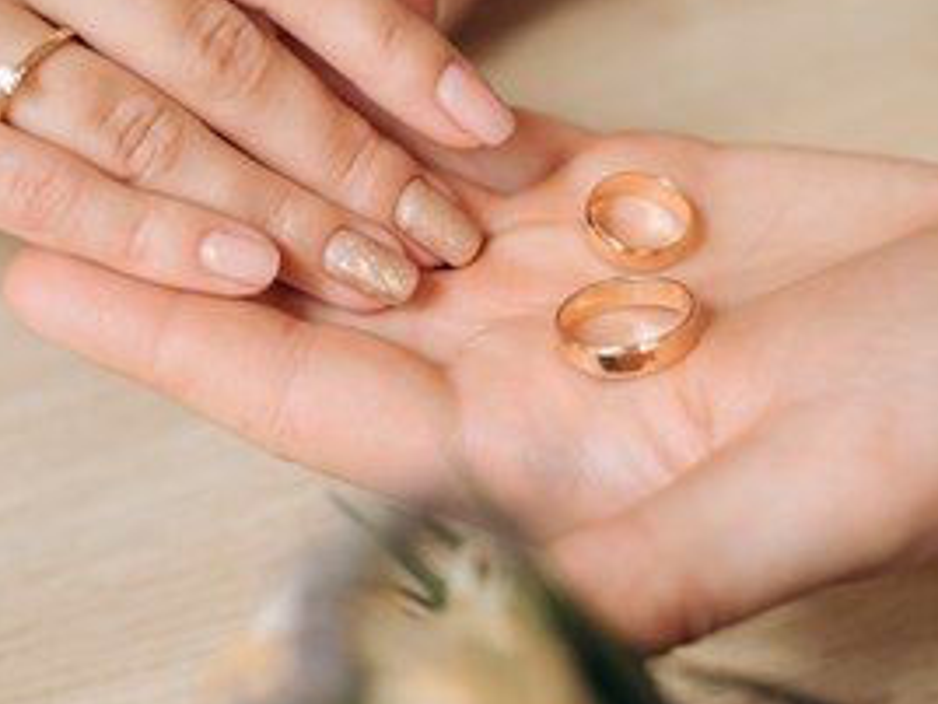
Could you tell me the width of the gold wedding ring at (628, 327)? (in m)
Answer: Somewhere near 0.021 m.
